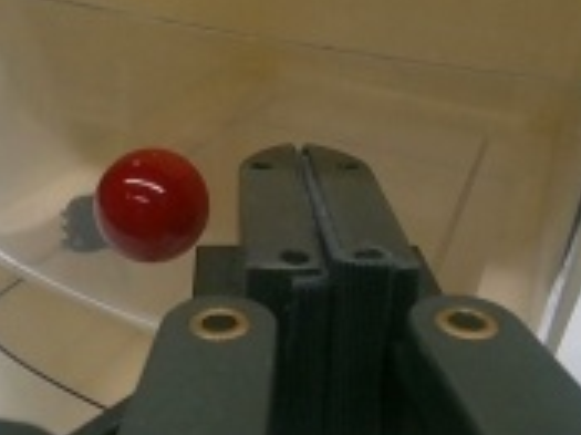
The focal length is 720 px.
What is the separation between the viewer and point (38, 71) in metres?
0.161

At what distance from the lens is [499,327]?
7.1cm

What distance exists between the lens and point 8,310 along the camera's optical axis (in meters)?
0.175

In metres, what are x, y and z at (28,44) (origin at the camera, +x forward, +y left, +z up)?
(0.156, 0.059, 0.039)

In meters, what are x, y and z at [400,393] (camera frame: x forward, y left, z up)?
(0.074, -0.011, -0.017)

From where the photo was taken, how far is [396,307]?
77mm

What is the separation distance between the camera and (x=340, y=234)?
0.082 m

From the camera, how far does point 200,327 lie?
0.069m

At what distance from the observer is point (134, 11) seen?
197mm

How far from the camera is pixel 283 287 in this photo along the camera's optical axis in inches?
2.99

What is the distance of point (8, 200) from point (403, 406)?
0.400 feet

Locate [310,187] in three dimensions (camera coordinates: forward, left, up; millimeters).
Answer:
(96, -2, 4)

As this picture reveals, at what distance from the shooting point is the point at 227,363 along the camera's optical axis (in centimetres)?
6.4

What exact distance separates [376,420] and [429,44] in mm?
199
